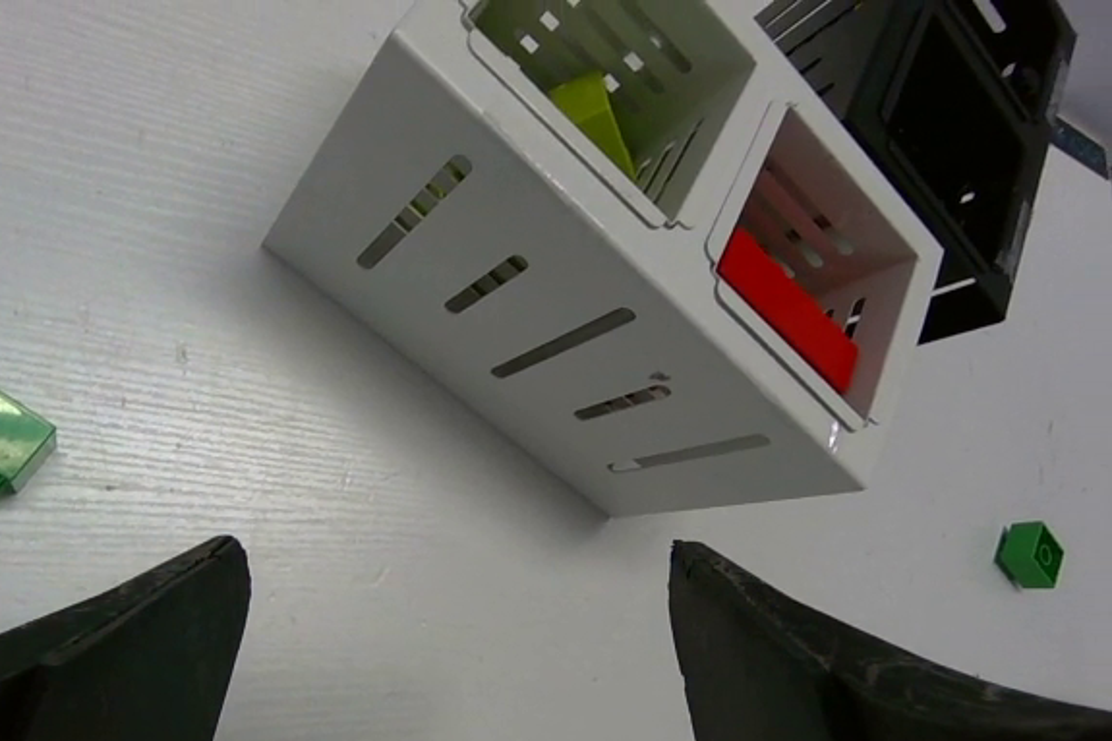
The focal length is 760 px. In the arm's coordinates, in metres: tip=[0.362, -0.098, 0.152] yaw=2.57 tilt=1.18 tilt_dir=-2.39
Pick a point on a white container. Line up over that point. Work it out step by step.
White container: at (546, 281)
Going straight down, the gripper lands at: (263, 593)
Gap right in the image ~ 0.049 m
Gap up in the image ~ 0.087 m
Image right, in the arm's axes = (cos(yaw), sin(yaw)) = (cos(2.57), sin(2.57)) = (-0.841, 0.541)
Image up, in the arm's axes = (-sin(yaw), cos(yaw)) = (-0.541, -0.841)
Move = gap right * image right + gap up * image up = 0.049 * (-0.841, 0.541) + 0.087 * (-0.541, -0.841) = (-0.088, -0.047) m
Goal = tip + move = (0.362, -0.098) + (-0.088, -0.047) = (0.274, -0.145) m
Length of the move = sqrt((-0.088)**2 + (-0.047)**2) = 0.100 m
Already lined up (within 0.02 m)? 0.100 >= 0.02, so no
